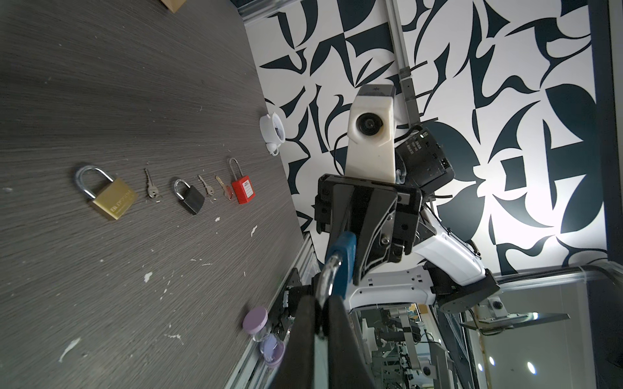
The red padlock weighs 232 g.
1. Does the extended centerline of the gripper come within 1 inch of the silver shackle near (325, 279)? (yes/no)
yes
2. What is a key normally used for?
Opening a lock
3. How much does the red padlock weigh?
232 g
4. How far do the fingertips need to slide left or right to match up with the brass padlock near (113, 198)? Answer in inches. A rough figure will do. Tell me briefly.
Looks like 8 inches to the left.
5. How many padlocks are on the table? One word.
Three
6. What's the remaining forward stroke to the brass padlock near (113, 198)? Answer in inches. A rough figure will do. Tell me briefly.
Roughly 5 inches ahead of the tips.
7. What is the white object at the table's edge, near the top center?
It is a white mug.
